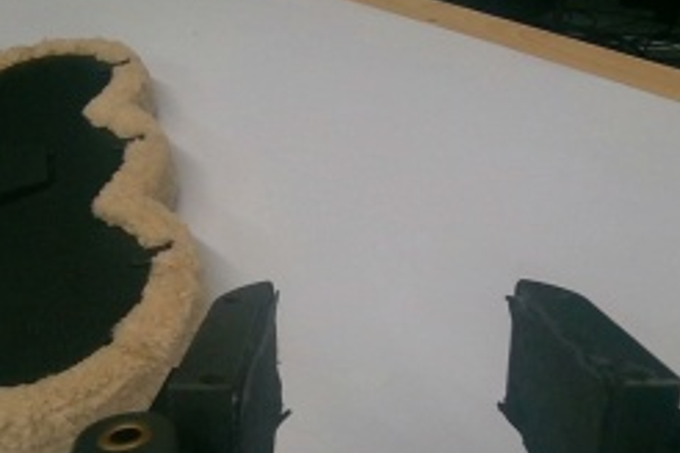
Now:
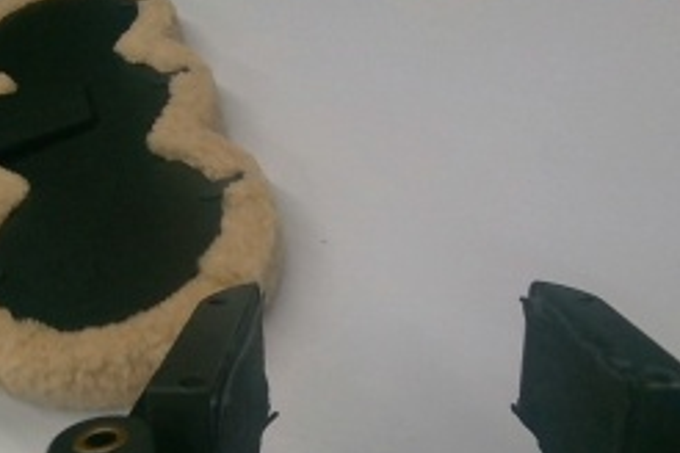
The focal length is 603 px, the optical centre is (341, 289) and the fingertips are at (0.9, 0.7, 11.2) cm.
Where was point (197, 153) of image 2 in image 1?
[135, 220]
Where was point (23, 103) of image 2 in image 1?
out of view
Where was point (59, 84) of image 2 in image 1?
[24, 144]
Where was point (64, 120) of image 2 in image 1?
[22, 180]
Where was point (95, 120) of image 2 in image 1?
[50, 181]
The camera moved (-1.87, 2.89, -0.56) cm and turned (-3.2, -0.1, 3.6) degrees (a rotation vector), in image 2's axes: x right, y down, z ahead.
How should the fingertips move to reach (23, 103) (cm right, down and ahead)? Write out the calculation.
Same point in image 1: out of view, so can't triangulate
Estimated depth ≈ 28.7 cm
Right of the camera ≈ -15.3 cm
Down from the camera ≈ -8.9 cm
Offset = (right, down, depth) − fingertips = (-15.3, -8.9, 28.7) − (0.9, 0.7, 11.2) = (-16.2, -9.6, 17.5) cm
Would the fingertips close on that exact spot? no
